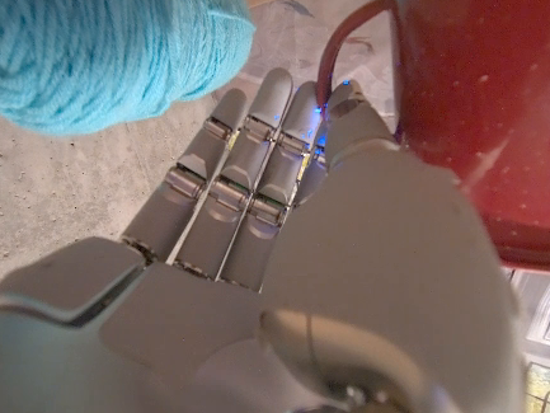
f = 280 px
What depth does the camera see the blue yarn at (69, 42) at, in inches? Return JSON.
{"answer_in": 5}
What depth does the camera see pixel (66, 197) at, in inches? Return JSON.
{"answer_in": 18}
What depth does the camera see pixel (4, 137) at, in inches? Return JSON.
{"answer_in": 15}
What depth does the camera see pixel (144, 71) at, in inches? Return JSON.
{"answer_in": 6}
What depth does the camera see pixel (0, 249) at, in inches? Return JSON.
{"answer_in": 15}
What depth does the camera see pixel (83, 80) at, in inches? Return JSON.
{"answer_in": 5}
